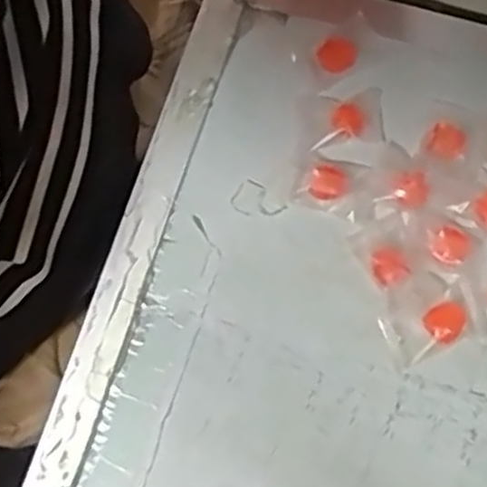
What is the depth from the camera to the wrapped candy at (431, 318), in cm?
37.9
